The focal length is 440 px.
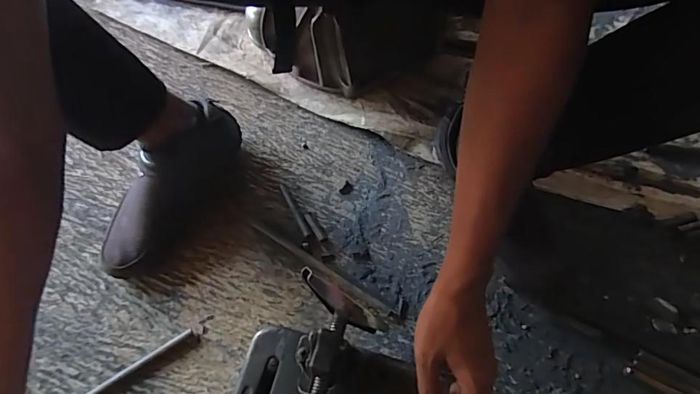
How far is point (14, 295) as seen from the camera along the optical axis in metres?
0.370

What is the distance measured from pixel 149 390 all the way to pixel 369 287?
293 millimetres

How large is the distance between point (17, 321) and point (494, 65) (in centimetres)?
44.9

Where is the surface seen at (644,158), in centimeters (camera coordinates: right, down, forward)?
(41.3, -5.5, 61.7)

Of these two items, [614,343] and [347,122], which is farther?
[347,122]

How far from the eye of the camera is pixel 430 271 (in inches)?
22.49

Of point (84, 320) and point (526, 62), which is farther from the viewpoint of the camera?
point (84, 320)

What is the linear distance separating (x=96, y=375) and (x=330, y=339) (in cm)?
32.6

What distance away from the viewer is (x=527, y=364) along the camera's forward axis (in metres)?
0.519

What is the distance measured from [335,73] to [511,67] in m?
0.389

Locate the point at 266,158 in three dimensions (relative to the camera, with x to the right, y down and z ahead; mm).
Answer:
(-127, -58, 668)

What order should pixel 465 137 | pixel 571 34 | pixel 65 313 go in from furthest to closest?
pixel 65 313
pixel 465 137
pixel 571 34

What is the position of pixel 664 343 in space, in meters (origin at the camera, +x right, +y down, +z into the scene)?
(0.369, 0.172, 0.516)

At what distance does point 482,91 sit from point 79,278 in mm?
564

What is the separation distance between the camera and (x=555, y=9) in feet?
0.926

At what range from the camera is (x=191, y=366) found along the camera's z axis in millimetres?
536

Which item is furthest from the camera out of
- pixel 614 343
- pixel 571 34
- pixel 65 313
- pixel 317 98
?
pixel 317 98

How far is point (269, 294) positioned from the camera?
1.881 ft

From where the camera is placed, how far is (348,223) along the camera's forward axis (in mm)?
610

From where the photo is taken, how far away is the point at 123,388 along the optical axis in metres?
0.531

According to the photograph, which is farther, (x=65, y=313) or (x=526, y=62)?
(x=65, y=313)

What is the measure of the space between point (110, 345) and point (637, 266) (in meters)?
0.674

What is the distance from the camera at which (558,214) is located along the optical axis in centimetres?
58.4
